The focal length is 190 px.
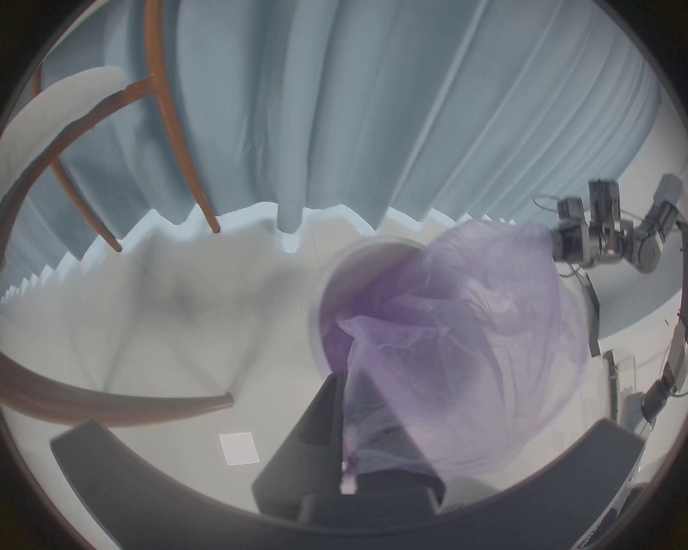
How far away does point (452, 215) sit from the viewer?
0.638m

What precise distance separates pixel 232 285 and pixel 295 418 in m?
0.317

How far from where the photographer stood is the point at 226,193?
1.206 feet

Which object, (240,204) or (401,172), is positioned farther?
(240,204)

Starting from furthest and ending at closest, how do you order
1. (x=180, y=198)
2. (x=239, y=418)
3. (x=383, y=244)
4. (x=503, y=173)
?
(x=503, y=173) → (x=180, y=198) → (x=239, y=418) → (x=383, y=244)

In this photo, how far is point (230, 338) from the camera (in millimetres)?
342

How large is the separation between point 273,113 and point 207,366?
52.9 cm

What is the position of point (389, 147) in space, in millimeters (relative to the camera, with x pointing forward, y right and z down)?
(346, 97, -276)

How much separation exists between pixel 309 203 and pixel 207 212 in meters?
0.252

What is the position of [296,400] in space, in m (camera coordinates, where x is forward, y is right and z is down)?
(0.319, -0.096, 0.249)

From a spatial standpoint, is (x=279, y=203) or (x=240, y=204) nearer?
(x=279, y=203)

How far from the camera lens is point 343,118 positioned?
0.287 metres

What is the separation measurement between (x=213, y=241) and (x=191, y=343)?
261 millimetres

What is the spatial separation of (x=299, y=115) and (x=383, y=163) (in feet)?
0.757

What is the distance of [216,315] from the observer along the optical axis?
35.4cm

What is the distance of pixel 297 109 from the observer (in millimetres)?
201

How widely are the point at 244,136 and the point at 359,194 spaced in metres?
0.311

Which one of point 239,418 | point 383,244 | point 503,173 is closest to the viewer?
point 383,244

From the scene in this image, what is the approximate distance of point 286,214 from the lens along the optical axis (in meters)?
0.376

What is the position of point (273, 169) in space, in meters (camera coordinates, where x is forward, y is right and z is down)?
(0.402, -0.174, -0.260)

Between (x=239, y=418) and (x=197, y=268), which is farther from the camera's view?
(x=197, y=268)

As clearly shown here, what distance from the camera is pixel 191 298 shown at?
13.88 inches

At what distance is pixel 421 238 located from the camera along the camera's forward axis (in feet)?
2.003
